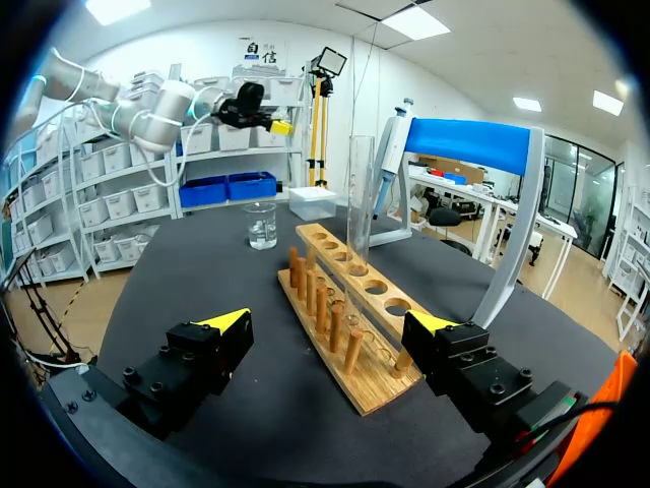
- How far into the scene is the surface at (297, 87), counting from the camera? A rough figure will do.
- approx. 1.52 metres
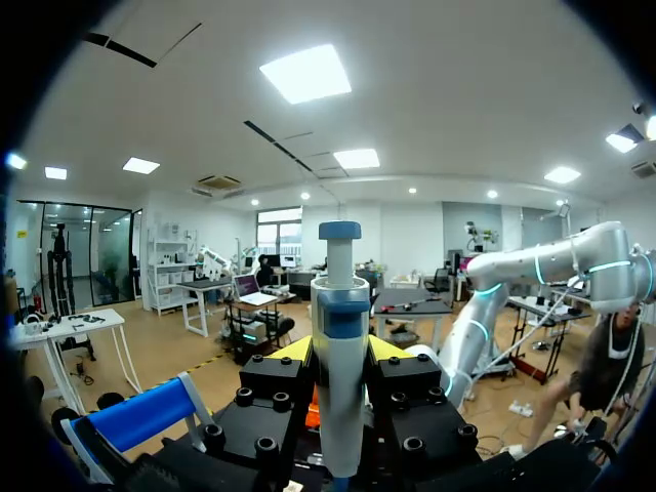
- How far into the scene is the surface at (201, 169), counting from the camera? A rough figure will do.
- approx. 2.89 metres
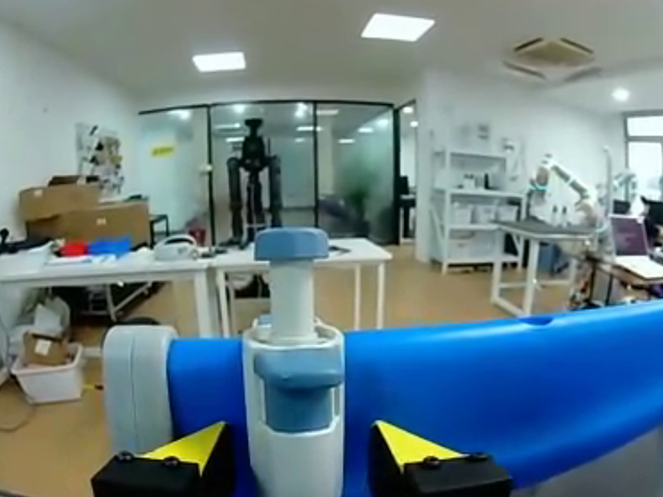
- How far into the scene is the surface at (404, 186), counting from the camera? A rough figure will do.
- approx. 5.96 metres
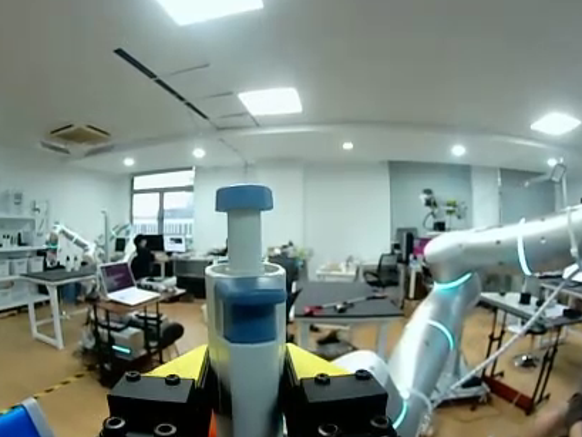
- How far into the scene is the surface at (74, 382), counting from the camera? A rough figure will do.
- approx. 1.69 metres
